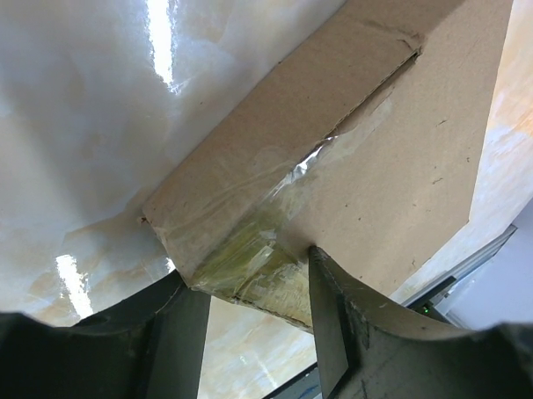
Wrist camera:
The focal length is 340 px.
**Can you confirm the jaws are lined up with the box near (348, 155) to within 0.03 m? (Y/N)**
N

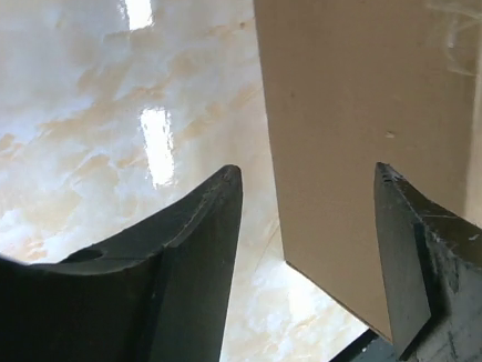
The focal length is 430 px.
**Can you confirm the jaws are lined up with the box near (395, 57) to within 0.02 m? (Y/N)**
N

